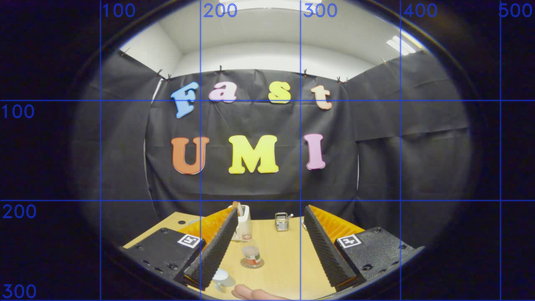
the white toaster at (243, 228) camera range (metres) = 0.541
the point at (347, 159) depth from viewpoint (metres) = 1.018
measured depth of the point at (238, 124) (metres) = 0.938
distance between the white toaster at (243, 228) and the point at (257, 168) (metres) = 0.473
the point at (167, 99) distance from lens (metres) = 0.866
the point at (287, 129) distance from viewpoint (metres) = 0.983
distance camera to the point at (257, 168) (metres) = 0.917
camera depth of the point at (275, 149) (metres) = 0.949
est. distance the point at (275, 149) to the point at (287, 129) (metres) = 0.192
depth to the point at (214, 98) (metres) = 0.933
